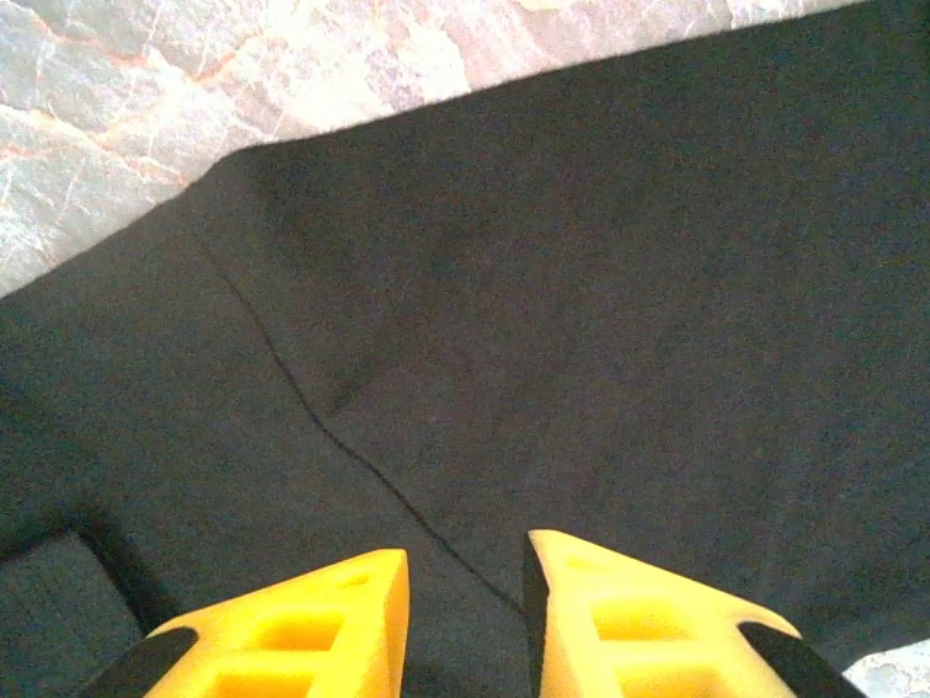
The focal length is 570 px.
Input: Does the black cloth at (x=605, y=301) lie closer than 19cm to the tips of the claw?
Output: Yes
